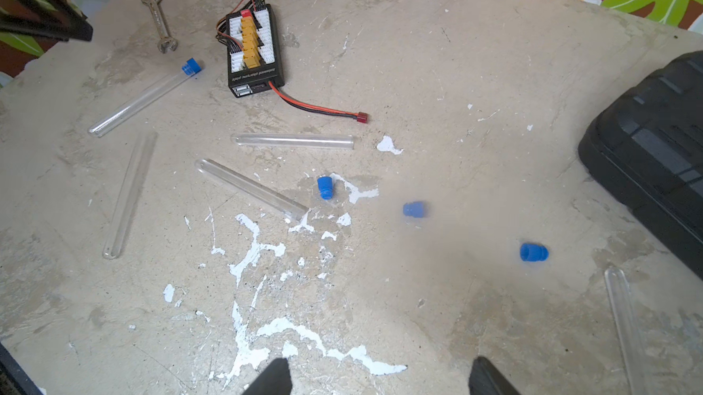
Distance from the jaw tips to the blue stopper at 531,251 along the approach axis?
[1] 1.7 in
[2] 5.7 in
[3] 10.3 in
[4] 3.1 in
[2]
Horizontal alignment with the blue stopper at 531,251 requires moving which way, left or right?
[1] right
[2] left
[1]
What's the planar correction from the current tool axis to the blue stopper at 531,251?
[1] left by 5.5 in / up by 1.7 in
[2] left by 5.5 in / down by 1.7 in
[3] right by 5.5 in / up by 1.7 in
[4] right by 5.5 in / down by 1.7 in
[4]
